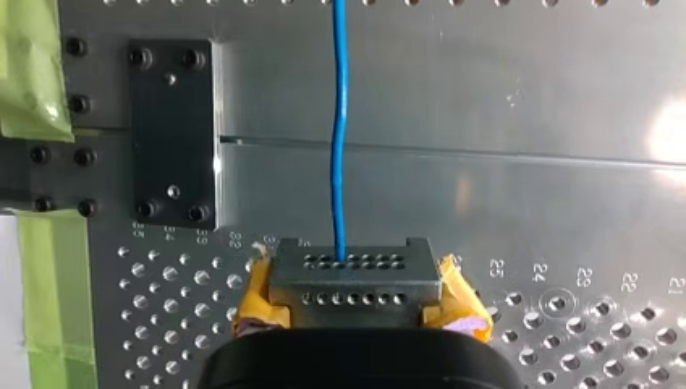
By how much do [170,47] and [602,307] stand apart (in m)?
0.25

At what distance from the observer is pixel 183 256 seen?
28.1cm

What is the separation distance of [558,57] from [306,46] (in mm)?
117

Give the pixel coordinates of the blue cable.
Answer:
(338, 162)

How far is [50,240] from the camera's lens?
0.30m

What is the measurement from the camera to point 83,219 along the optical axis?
28.8 centimetres

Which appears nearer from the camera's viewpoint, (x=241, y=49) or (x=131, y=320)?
(x=241, y=49)

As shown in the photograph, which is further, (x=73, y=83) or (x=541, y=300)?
(x=73, y=83)

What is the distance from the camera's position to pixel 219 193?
264 mm

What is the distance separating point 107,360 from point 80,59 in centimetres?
18.1

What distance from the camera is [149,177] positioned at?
0.27 m

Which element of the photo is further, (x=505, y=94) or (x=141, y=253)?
(x=141, y=253)

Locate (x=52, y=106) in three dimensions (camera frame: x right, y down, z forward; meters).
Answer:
(-0.164, -0.057, 0.274)

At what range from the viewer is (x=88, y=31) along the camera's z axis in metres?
0.26

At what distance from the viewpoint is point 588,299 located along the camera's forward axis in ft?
0.77

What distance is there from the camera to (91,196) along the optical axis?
0.28 meters

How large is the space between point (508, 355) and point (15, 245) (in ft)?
0.98

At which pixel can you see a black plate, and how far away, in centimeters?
(172, 133), 26.1 centimeters

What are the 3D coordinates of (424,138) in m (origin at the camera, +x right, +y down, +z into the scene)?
(0.039, -0.034, 0.236)
